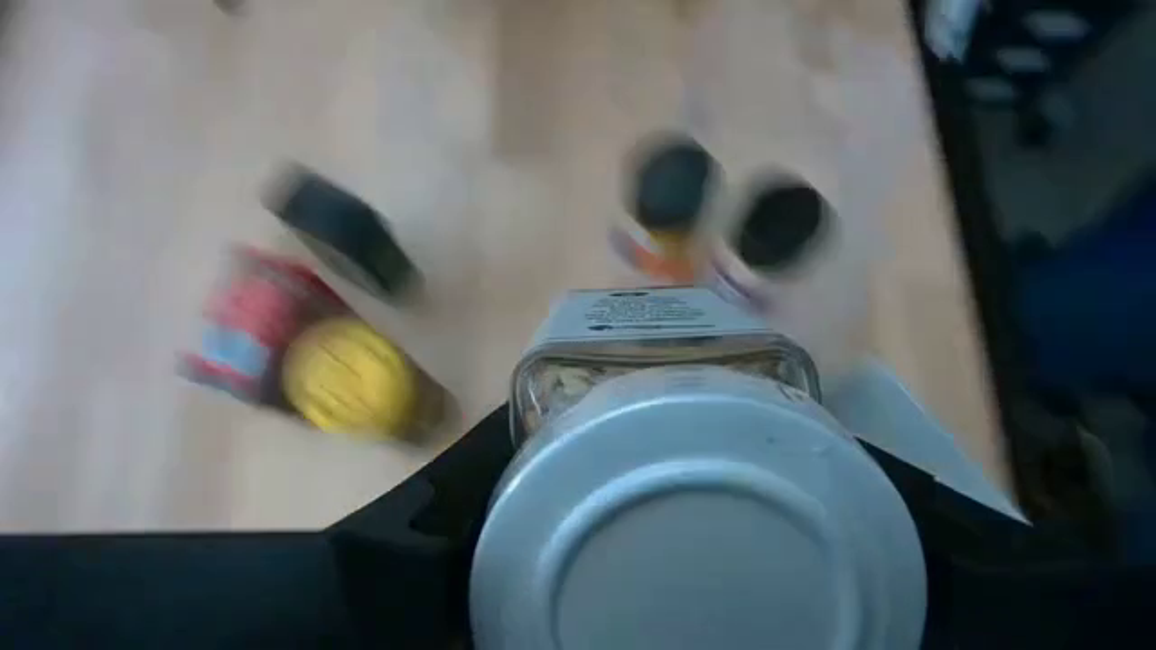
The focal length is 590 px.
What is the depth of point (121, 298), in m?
0.384
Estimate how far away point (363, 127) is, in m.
0.427
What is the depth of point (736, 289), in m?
0.317
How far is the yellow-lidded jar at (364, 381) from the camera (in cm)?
25.7
